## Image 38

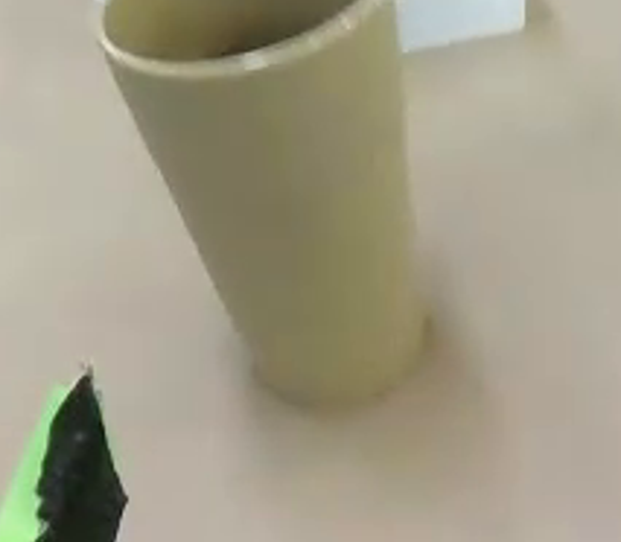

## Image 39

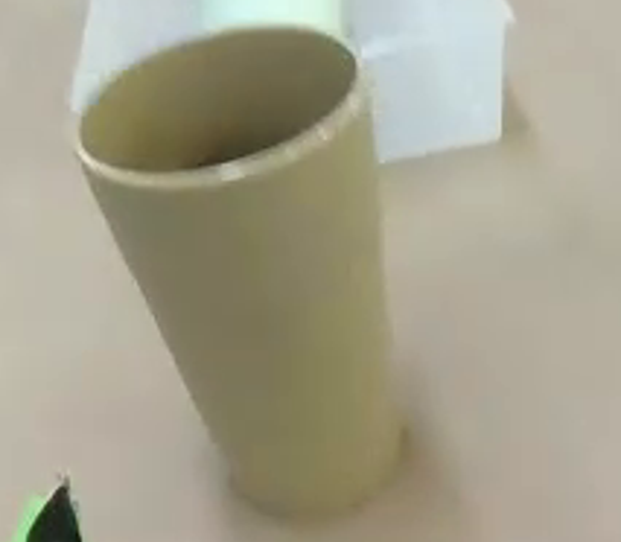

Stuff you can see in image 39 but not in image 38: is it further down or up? up
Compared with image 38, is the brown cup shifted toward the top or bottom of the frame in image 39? bottom
